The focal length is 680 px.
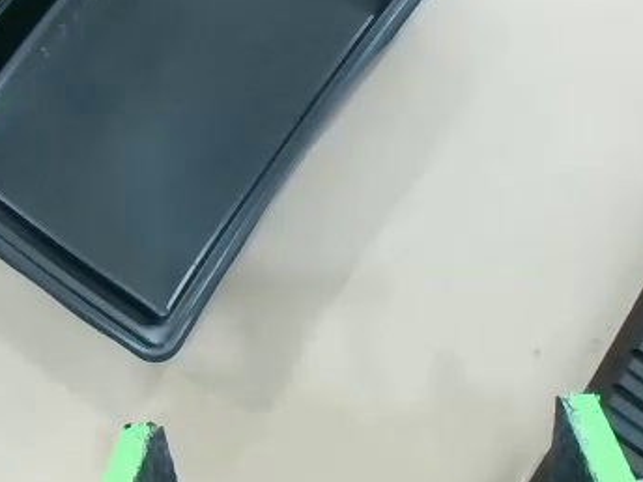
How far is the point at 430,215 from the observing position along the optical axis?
0.259 metres

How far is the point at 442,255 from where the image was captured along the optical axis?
257 mm

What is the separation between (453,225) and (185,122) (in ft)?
0.362

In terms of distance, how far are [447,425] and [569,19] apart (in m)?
0.184

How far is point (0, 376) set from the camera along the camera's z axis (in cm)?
23.6

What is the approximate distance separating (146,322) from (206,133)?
0.076 m

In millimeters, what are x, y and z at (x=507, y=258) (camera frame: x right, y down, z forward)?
(73, 7, 259)

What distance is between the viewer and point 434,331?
0.828 ft

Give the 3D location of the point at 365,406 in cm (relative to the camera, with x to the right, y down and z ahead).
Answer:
(1.6, 6.2, 24.6)

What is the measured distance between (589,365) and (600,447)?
0.158 meters

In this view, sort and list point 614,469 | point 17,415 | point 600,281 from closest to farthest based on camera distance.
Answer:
point 614,469, point 17,415, point 600,281

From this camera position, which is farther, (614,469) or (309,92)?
(309,92)

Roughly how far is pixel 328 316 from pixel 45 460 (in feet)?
0.401

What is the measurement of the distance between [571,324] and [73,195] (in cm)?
20.1

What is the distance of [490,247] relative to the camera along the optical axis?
0.259 m

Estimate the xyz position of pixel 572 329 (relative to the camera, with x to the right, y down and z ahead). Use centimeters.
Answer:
(10.1, 3.6, 25.8)

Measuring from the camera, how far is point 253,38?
259mm

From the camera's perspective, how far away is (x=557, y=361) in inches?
10.06

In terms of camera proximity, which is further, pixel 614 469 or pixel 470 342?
pixel 470 342

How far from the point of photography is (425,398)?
24.9 cm

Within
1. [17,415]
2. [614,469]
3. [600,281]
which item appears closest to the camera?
[614,469]

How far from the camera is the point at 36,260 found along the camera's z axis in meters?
0.216

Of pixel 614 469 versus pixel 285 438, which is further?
pixel 285 438
